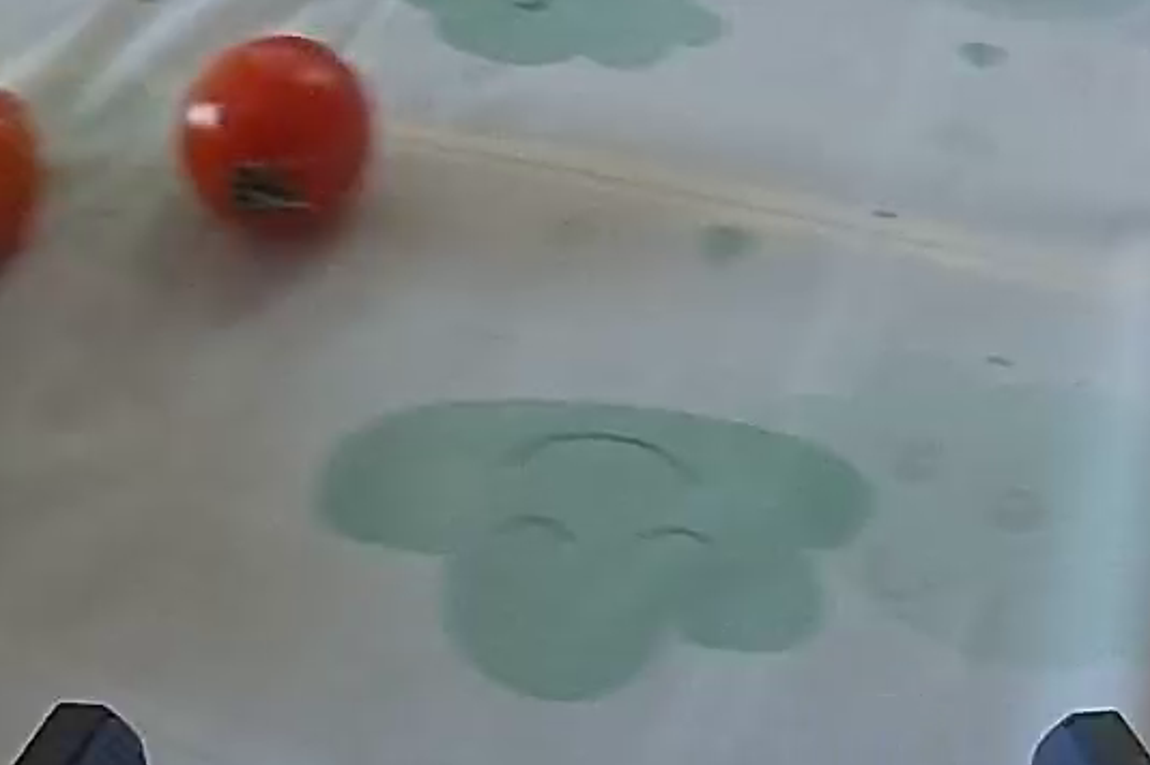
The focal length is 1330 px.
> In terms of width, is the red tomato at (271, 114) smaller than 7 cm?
yes
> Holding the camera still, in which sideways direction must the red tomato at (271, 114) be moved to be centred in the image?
right
